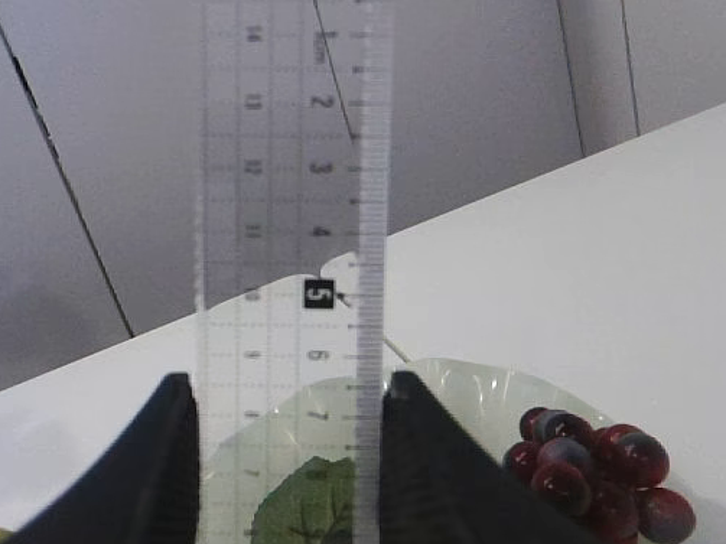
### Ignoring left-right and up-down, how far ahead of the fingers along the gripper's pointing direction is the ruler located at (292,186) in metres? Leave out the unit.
0.01

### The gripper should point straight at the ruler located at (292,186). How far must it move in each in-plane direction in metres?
right: 0.00, then up: 0.03

